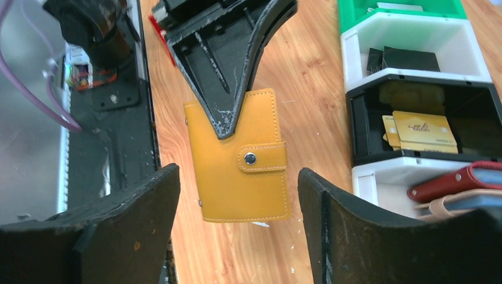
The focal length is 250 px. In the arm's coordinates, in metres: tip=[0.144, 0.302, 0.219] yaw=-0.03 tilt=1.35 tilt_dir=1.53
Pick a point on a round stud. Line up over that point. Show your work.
Round stud: pixel (250, 158)
Where the gripper would land: (238, 197)
Gap right in the picture ≈ 0.009 m
Gap up in the picture ≈ 0.024 m
Picture right, in the arm's axes = (cos(yaw), sin(yaw)) = (cos(-0.03), sin(-0.03)) = (1.000, -0.030)
Picture up, in the arm's axes = (-sin(yaw), cos(yaw)) = (0.030, 1.000)
Move = gap right × picture right + gap up × picture up = 0.009 × (1.000, -0.030) + 0.024 × (0.030, 1.000) = (0.010, 0.024) m
Goal = tip + move = (0.144, 0.302) + (0.010, 0.024) = (0.154, 0.326) m
Length of the move = √(0.010² + 0.024²) = 0.026 m
Already lined up (within 0.02 m)? 0.026 ≥ 0.02, so no
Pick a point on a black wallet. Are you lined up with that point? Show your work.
Black wallet: pixel (408, 58)
Where the gripper would land: (238, 197)
Gap right in the picture ≈ 0.283 m
Gap up in the picture ≈ 0.264 m
Picture right, in the arm's axes = (cos(yaw), sin(yaw)) = (cos(-0.03), sin(-0.03)) = (1.000, -0.030)
Picture up, in the arm's axes = (-sin(yaw), cos(yaw)) = (0.030, 1.000)
Move = gap right × picture right + gap up × picture up = 0.283 × (1.000, -0.030) + 0.264 × (0.030, 1.000) = (0.291, 0.256) m
Goal = tip + move = (0.144, 0.302) + (0.291, 0.256) = (0.435, 0.558) m
Length of the move = √(0.291² + 0.256²) = 0.388 m
Lined up (within 0.02 m)? 0.388 ≥ 0.02, so no
